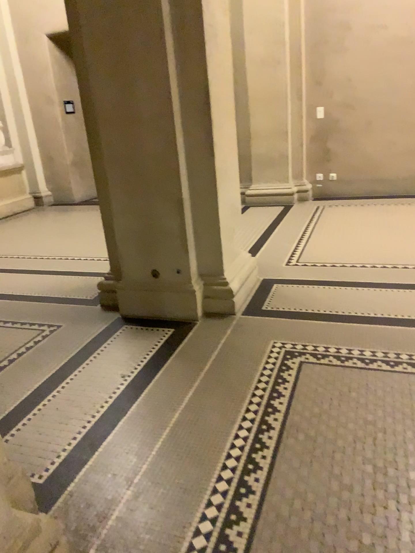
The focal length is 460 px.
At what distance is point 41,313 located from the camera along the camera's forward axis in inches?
139

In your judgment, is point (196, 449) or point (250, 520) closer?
point (250, 520)

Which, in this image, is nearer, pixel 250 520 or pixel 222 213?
pixel 250 520

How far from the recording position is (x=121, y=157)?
2959 mm

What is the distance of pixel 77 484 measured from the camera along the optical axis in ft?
5.97

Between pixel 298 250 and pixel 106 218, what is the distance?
6.38ft

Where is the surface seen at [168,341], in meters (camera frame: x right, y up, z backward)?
(-0.24, -0.45, -2.88)

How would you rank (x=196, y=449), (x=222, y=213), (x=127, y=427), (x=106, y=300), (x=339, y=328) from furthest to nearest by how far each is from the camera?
(x=106, y=300), (x=222, y=213), (x=339, y=328), (x=127, y=427), (x=196, y=449)

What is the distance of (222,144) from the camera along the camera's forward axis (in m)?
3.05

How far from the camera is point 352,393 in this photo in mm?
2211

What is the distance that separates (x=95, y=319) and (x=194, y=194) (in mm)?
1168

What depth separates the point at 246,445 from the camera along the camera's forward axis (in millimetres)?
1941

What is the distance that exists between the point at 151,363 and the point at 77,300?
4.35 feet

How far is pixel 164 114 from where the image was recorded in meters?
2.78

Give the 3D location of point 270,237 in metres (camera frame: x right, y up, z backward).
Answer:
(0.67, 0.34, -4.80)

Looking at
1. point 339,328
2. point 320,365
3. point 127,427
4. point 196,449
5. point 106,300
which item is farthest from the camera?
point 106,300

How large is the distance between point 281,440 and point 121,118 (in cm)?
209

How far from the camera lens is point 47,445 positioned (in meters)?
2.05

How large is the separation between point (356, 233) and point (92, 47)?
3.04 m

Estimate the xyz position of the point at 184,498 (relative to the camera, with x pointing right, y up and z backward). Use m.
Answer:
(-0.08, -0.85, -1.70)

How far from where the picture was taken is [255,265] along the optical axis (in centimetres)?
371

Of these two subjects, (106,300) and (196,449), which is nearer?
(196,449)

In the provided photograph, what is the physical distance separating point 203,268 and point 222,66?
1335mm
